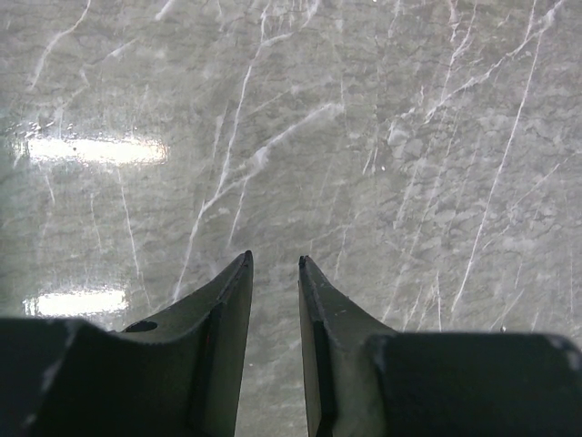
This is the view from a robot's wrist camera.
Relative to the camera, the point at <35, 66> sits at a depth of 25 cm.
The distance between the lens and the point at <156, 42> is 27 cm.
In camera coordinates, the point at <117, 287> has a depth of 27 cm.
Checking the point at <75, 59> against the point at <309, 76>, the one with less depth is the point at <75, 59>.
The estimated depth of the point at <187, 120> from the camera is 28 cm.
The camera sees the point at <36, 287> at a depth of 25 cm.
